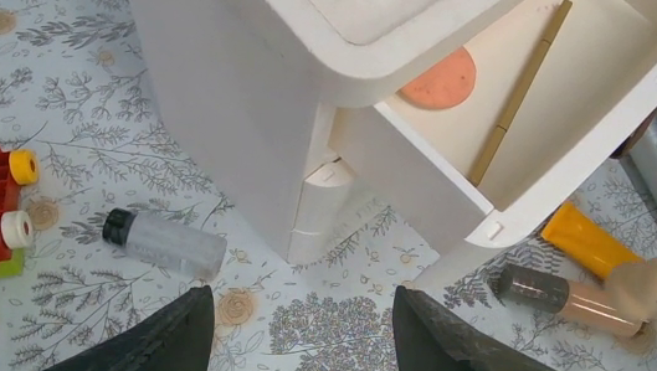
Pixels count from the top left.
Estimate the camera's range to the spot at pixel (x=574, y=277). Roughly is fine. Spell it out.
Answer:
Forty-six centimetres.
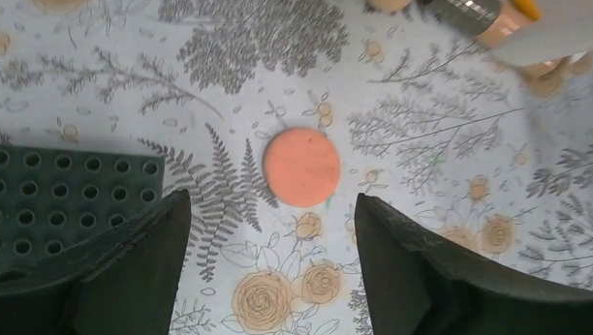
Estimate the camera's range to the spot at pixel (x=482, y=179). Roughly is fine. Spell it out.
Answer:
Thirty-three centimetres.
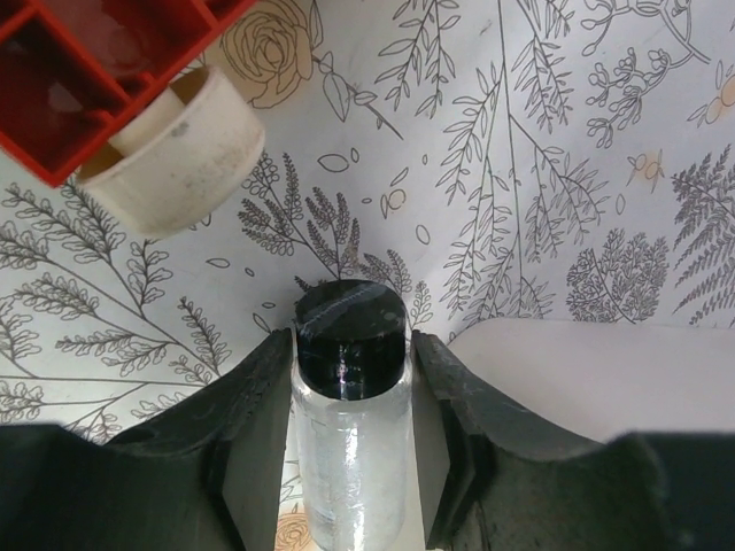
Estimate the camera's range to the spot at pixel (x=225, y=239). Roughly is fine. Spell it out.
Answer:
Thirteen centimetres.
